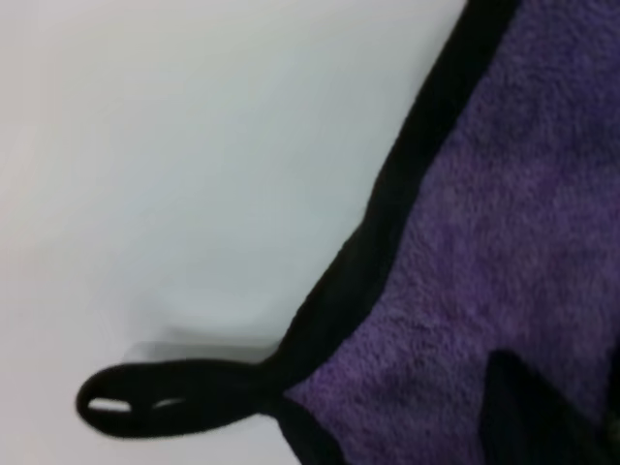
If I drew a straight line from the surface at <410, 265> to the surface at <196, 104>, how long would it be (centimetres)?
5.9 cm.
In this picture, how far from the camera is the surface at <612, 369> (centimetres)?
11.9 cm.
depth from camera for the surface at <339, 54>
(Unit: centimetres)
12.1 cm.
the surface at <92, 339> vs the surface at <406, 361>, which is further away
The surface at <92, 339>.
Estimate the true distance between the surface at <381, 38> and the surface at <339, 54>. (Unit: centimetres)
0.9 cm.
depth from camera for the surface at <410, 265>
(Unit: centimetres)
12.9 cm.
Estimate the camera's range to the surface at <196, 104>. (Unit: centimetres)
13.2 cm.
